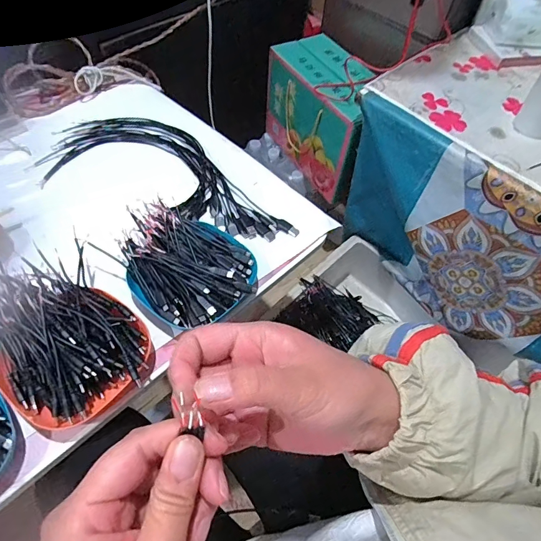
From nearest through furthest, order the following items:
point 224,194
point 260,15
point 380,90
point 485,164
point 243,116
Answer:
point 224,194 < point 485,164 < point 380,90 < point 260,15 < point 243,116

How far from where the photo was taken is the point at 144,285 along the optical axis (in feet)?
1.513

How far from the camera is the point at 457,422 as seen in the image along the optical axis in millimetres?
230

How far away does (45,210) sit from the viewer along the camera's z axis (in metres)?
0.555

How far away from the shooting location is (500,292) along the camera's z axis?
0.753 metres

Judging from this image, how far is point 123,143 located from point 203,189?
16.5cm

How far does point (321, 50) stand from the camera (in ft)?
3.084

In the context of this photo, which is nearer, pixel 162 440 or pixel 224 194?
pixel 162 440

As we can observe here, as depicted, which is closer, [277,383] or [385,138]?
[277,383]

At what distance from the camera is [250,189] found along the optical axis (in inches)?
23.82

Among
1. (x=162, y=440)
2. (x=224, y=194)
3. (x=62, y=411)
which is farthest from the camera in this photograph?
(x=224, y=194)

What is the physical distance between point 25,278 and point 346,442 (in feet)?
1.198

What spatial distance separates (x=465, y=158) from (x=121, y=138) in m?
0.567

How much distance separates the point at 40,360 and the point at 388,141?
0.658 m

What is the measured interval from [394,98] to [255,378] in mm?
697

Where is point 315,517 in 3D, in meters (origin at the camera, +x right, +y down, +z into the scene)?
(0.048, 0.262, 0.417)

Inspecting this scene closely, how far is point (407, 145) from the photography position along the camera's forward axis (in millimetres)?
712

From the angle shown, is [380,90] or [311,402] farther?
[380,90]

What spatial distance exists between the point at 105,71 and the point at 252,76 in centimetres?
44.1

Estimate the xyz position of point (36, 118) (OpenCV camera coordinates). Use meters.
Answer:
(-0.391, -0.254, 0.656)

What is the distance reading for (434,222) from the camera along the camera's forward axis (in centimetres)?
76.3

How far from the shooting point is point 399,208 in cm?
81.4

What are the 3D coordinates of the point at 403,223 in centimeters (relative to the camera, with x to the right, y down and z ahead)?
(27.5, -9.7, 81.0)
